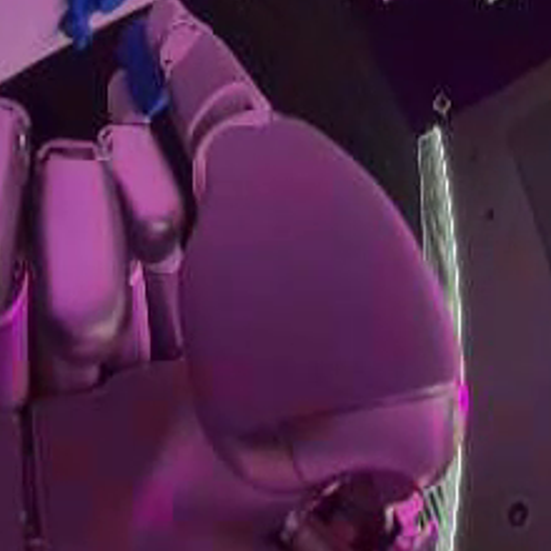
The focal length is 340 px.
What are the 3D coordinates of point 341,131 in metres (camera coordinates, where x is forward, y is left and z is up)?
(1.468, -0.314, 0.507)

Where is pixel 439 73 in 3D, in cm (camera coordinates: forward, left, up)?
(248.7, -144.8, 124.8)

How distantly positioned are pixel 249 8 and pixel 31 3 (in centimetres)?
115.2

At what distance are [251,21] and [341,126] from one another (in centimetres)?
60.6

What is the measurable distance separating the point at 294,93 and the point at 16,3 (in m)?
1.18

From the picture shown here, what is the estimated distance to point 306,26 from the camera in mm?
1474

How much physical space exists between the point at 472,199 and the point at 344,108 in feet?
3.97

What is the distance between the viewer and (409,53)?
2.47m

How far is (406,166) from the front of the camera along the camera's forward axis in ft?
7.40

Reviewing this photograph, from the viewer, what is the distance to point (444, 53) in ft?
7.82

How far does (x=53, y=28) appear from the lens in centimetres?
16.5

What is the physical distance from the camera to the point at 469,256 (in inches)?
76.96

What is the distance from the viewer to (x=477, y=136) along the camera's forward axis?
2360 mm

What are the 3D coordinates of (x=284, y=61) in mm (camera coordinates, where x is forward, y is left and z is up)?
(1186, -52, 650)

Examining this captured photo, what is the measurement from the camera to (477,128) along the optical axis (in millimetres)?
2389

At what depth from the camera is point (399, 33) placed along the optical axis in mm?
2400
